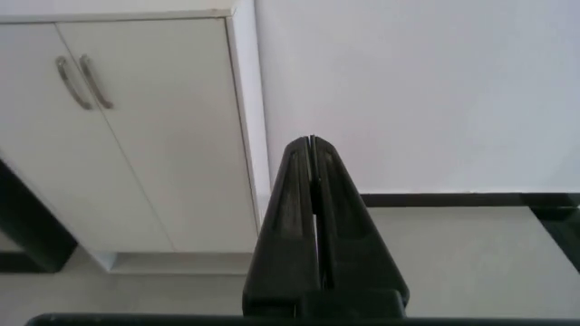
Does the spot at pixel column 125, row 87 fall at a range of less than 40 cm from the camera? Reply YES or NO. NO.
